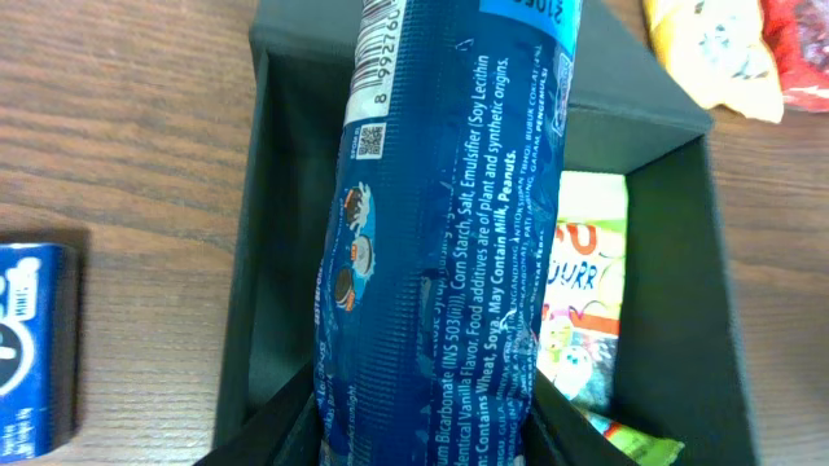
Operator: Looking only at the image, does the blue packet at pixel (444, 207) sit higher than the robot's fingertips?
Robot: yes
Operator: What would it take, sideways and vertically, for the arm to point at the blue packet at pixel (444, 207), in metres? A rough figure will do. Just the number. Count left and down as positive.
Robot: (-0.01, -0.05)
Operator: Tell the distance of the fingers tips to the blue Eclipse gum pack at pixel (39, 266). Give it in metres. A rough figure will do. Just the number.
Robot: 0.16
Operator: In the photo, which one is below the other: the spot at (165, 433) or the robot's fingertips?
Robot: the spot at (165, 433)
